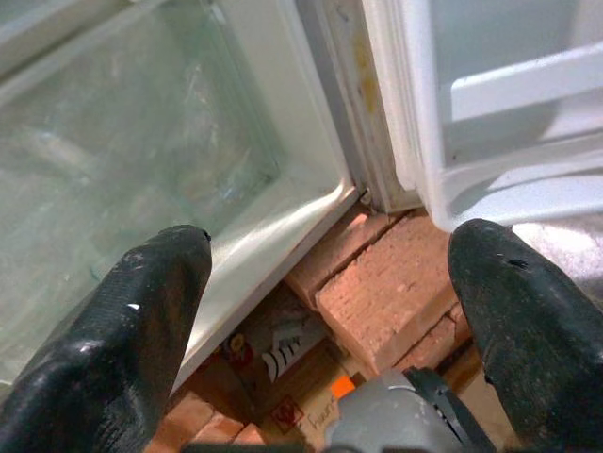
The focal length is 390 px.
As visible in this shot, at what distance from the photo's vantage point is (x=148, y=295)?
6.5 cm

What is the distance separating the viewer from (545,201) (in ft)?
0.882

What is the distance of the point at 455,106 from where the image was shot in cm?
21.7

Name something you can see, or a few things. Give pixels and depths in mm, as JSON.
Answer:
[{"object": "bricks", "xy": [396, 293], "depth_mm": 392}]

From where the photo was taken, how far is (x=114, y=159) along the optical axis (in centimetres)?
34.6

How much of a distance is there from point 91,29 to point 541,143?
0.330 m

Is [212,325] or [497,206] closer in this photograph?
[497,206]

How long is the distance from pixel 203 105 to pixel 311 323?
375mm

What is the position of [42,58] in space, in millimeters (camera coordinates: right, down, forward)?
(-190, -123, 272)

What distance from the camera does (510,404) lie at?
7.5cm

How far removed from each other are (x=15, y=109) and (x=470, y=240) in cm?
32.9

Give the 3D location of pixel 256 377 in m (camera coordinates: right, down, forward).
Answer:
(-0.075, 0.233, 0.591)

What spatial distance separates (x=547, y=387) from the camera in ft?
0.210

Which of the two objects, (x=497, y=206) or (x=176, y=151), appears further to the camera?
(x=176, y=151)

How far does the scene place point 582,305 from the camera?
0.062 meters

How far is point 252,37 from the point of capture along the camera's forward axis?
336mm

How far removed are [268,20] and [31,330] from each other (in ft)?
1.172

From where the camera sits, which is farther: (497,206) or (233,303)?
(233,303)
